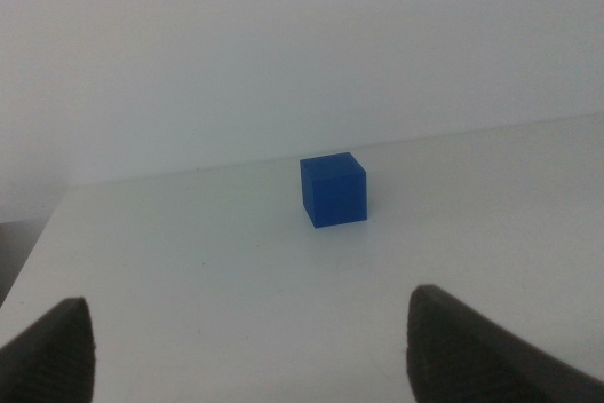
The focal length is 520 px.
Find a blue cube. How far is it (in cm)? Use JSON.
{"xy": [333, 173], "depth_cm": 47.3}
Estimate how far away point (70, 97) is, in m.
0.613
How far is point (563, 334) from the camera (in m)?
0.335
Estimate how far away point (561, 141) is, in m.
0.588
